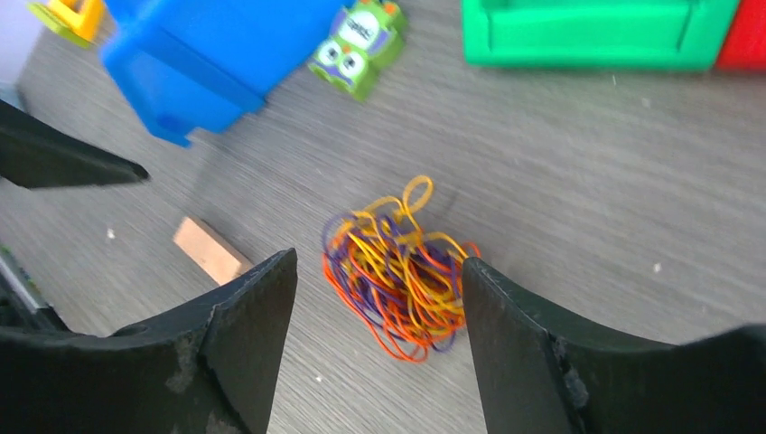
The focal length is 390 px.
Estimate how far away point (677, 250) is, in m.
0.197
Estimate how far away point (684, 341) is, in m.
0.189
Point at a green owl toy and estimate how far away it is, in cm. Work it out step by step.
Position in the image: (362, 45)
Edges: (331, 24), (392, 62)
Apparent size = √((392 - 331)² + (62 - 24)²) = 72 px
True size ≈ 5.5 cm
Distance = focal length × true size / apparent size = 390 × 5.5 / 72 = 29.8 cm
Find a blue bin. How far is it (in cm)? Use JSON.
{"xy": [198, 56], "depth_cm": 26.2}
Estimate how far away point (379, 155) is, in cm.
27.6
